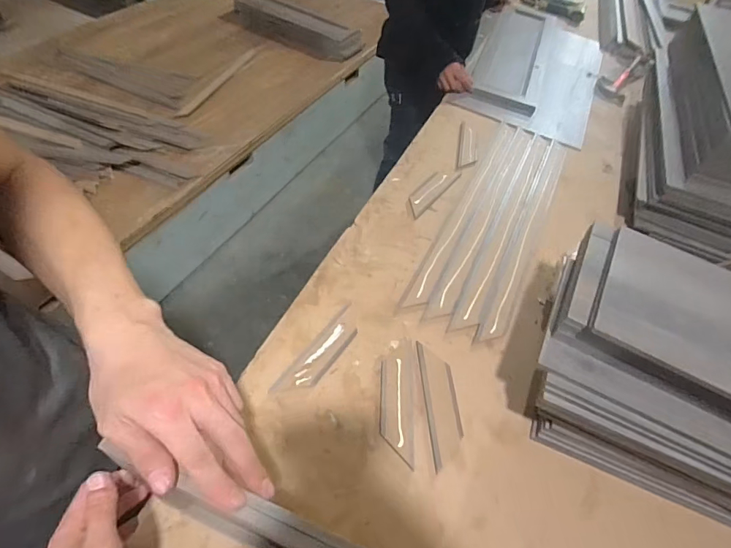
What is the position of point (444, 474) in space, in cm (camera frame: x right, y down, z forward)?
(10.4, 26.1, 54.4)

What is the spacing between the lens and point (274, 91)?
186.6 cm

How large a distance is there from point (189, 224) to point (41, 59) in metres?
1.120

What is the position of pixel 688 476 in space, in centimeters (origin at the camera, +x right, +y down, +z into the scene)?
(38.8, 24.3, 48.1)

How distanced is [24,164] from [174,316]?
129.4cm

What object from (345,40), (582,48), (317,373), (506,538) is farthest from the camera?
(345,40)

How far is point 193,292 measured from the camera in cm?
169.4

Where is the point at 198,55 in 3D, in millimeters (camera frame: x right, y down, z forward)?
(-808, -1068, 2123)

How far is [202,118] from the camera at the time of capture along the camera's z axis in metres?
1.756

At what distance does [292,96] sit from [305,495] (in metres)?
1.687

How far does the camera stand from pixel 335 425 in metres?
0.577

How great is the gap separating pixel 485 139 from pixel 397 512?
83.4 centimetres

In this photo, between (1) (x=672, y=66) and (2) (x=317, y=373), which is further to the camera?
(1) (x=672, y=66)

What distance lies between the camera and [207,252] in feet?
5.662

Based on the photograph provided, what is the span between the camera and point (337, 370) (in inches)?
24.54

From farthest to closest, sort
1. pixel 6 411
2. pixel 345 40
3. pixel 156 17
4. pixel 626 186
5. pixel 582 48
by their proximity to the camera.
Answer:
pixel 156 17 → pixel 345 40 → pixel 582 48 → pixel 626 186 → pixel 6 411

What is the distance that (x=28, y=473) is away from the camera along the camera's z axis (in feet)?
1.419

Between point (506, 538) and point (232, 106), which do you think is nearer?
point (506, 538)

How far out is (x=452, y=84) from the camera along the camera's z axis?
1.092m

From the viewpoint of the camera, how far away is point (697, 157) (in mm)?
744

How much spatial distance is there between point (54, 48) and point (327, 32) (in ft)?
4.112

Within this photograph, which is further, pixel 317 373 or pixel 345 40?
pixel 345 40

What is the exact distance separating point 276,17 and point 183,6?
21.54 inches
